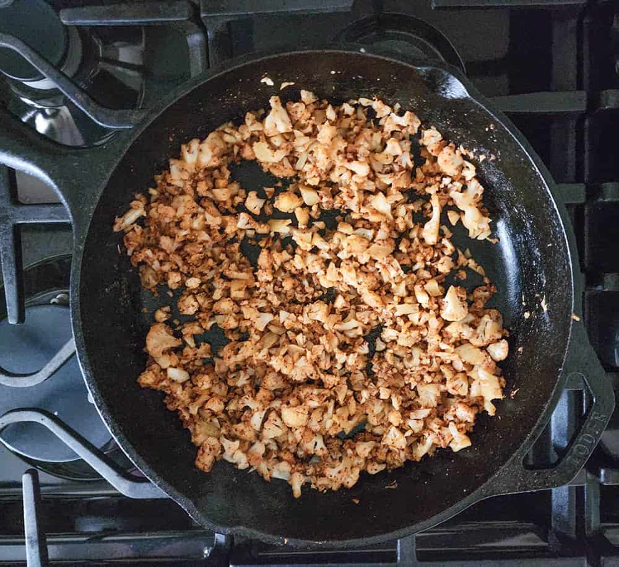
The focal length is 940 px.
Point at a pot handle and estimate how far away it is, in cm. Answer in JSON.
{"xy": [582, 439], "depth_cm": 54.1}
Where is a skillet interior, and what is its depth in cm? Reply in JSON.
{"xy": [502, 264], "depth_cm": 61.7}
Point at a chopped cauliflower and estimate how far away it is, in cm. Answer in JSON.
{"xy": [317, 294], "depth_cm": 60.2}
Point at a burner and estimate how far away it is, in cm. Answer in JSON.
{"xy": [402, 37], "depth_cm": 59.8}
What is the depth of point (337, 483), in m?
0.603
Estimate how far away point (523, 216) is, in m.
0.596
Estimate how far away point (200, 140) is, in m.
0.594
